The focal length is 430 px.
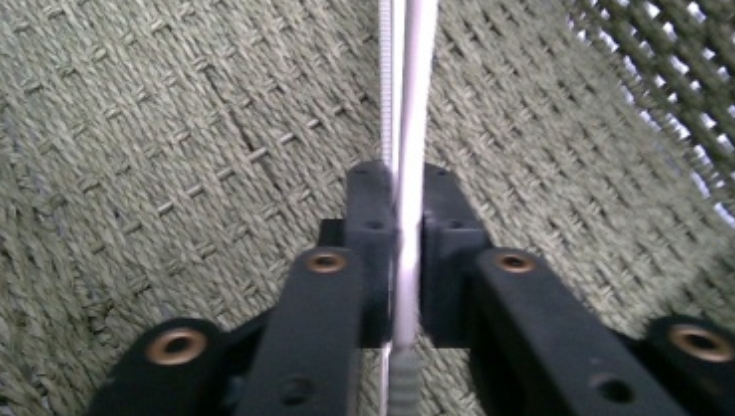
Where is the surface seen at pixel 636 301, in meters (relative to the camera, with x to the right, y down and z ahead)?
(0.114, 0.040, 0.182)

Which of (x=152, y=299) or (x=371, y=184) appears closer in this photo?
(x=371, y=184)

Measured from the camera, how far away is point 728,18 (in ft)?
0.524

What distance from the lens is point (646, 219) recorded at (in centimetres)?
19.1

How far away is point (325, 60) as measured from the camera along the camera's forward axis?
0.619ft

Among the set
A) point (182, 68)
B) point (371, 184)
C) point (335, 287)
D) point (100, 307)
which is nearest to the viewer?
point (335, 287)

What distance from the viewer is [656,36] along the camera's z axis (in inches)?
7.27

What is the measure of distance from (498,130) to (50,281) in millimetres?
186

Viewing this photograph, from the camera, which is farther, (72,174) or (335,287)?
(72,174)

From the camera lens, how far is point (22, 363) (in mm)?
149

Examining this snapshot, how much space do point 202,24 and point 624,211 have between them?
7.96 inches

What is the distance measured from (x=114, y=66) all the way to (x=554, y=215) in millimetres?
195

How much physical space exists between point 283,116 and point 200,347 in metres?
0.133

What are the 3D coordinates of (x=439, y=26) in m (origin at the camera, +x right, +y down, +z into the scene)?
(0.033, -0.084, 0.199)

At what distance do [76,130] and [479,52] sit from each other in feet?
0.570

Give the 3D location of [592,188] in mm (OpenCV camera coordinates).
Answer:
(100, -9, 191)

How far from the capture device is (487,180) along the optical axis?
0.185 metres

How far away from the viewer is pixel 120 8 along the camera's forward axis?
18.1 cm

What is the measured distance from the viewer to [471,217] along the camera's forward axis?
8.8 centimetres

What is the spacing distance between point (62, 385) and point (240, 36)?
0.149 m

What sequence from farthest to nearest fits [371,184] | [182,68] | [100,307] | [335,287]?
[182,68], [100,307], [371,184], [335,287]

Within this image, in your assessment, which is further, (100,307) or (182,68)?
(182,68)

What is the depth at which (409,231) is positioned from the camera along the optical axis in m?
0.090
